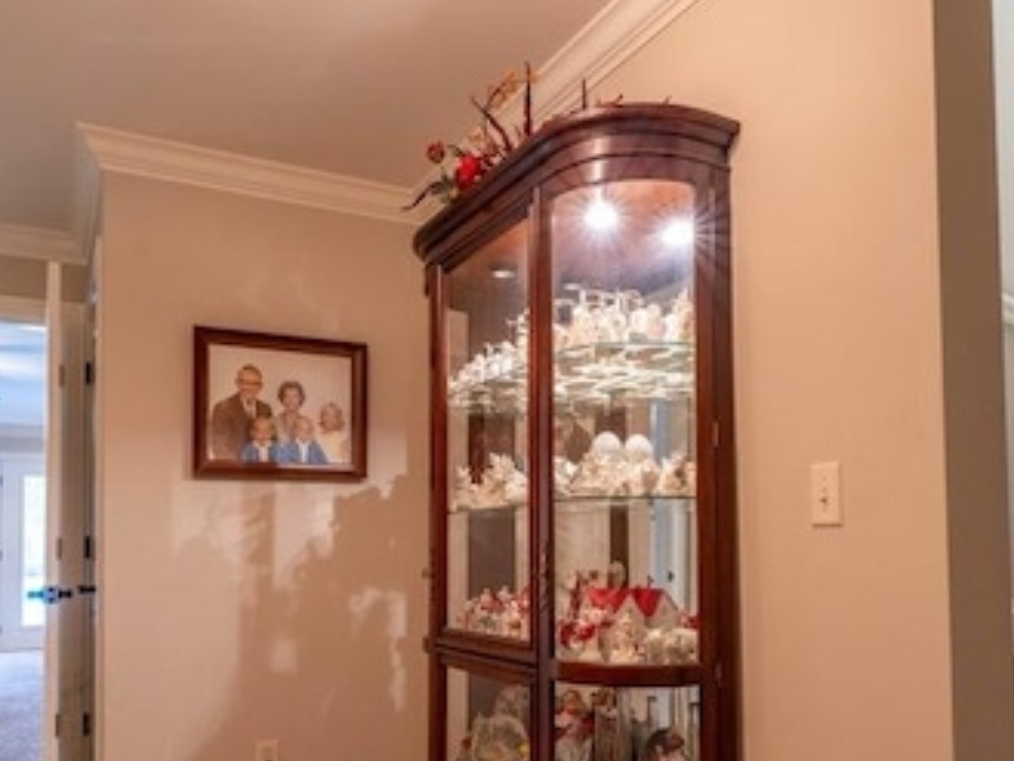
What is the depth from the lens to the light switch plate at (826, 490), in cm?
170.2
